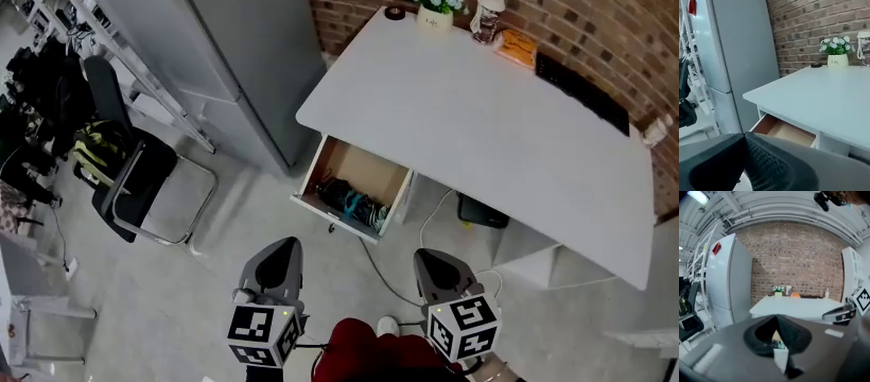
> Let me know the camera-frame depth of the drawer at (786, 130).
63.6 centimeters
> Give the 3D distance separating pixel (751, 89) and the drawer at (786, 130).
44.6 centimeters
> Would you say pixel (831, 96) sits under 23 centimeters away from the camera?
nope
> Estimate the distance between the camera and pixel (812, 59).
91.9 centimeters
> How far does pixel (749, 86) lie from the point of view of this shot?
92.8 centimeters
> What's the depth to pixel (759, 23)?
88.2 centimeters
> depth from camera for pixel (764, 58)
98.2 centimeters
